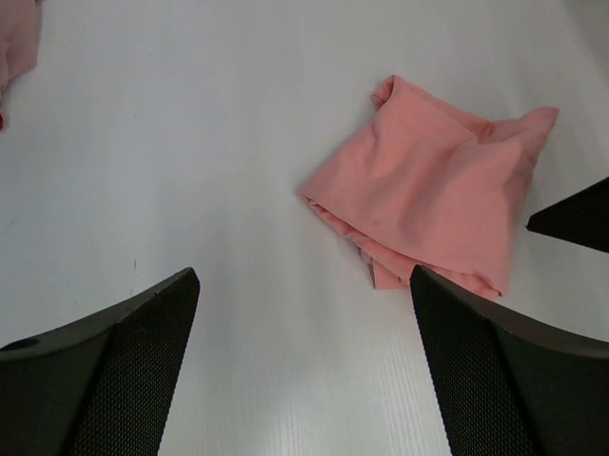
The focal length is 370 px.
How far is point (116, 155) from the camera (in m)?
0.36
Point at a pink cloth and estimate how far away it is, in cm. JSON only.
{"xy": [425, 187], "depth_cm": 33.7}
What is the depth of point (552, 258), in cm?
38.1
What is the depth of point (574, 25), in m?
0.49
